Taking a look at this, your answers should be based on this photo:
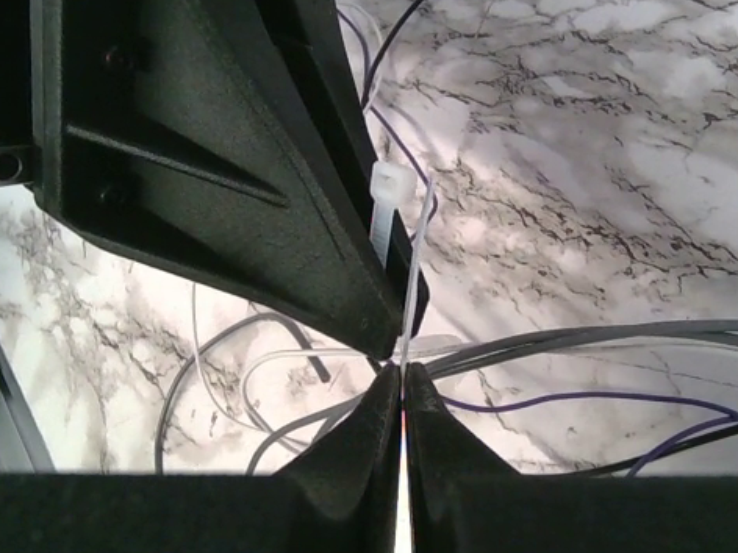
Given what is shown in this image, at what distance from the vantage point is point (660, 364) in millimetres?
184

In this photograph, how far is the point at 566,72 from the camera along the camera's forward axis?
23.2 cm

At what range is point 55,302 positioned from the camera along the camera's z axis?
389 mm

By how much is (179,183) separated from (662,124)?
160mm

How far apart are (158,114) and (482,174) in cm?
14.0

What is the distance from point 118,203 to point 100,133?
0.02 m

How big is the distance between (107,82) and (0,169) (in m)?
0.03

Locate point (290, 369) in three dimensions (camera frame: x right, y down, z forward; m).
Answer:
(-0.034, 0.041, 0.269)

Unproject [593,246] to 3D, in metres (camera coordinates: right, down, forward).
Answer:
(0.077, -0.011, 0.207)

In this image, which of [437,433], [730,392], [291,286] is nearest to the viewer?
[437,433]

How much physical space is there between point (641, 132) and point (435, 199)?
8.1 cm

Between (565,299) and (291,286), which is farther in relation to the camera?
(565,299)

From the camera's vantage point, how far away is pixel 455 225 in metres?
0.24

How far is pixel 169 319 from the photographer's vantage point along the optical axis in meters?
0.32

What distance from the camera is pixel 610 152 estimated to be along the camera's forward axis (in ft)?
0.70

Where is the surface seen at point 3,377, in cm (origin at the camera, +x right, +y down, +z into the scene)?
(-23.1, 6.4, 40.1)

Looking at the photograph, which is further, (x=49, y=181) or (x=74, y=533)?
(x=49, y=181)

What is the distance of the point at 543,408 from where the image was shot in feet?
0.66

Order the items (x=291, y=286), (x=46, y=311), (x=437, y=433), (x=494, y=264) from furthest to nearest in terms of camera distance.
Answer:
(x=46, y=311) > (x=494, y=264) > (x=291, y=286) > (x=437, y=433)

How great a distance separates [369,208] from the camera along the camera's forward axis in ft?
0.43

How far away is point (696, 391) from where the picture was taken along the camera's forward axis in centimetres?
17.6

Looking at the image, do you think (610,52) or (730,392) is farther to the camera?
(610,52)

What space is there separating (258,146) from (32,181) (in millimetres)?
56
